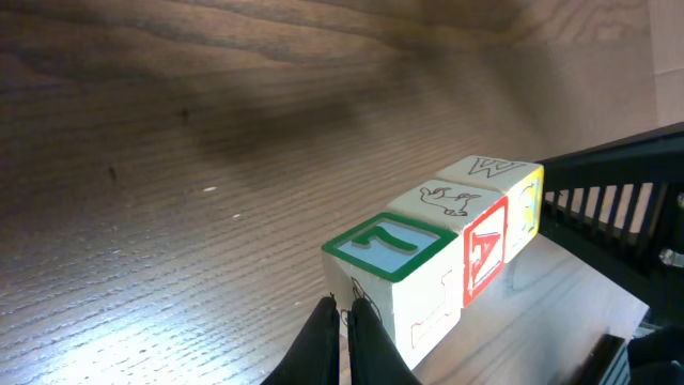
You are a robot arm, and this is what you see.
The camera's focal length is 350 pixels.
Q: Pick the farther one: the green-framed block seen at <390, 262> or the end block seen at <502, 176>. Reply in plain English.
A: The end block lies farther out.
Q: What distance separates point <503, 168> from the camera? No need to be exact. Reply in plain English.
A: It's about 5 inches away.
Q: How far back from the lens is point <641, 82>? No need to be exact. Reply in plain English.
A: That's 23 inches.
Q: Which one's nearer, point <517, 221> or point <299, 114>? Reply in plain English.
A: Should be point <517, 221>.
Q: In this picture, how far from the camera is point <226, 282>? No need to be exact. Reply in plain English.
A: The depth is 7 inches.
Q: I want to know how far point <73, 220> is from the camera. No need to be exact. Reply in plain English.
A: Close to 5 inches.
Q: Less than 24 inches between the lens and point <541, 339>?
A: yes
